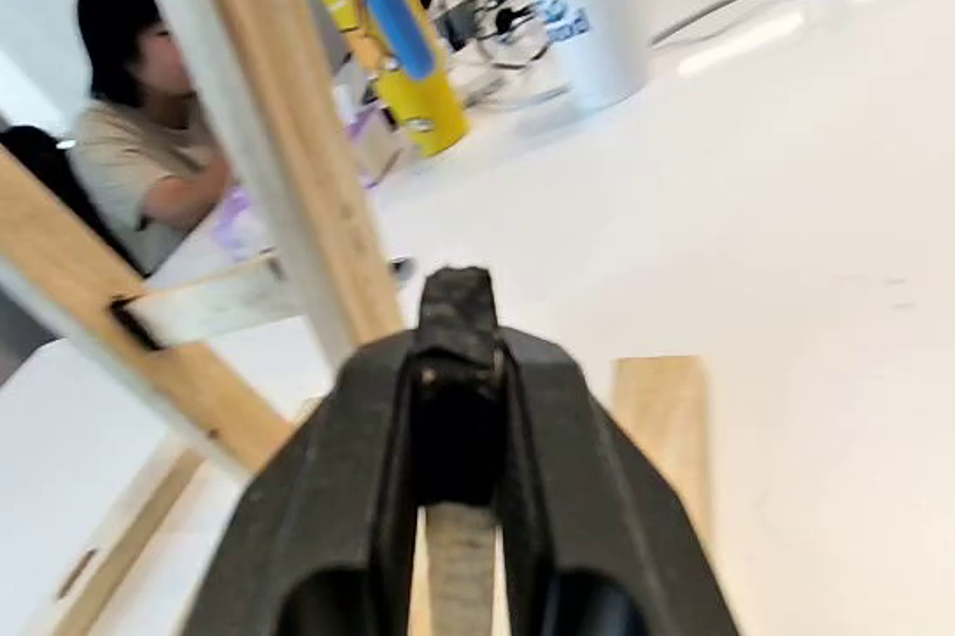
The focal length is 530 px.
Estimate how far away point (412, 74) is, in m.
0.535
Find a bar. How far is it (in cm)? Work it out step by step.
Pixel: (459, 584)
Endpoints: (430, 612), (493, 612)
Size in pixels = 493 - 430 = 63 px
Actual size ≈ 1.1 cm
Depth = focal length · actual size / size in pixels = 530 · 1.1 / 63 = 9.3 cm
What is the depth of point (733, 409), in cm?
21.3
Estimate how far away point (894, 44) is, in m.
0.324
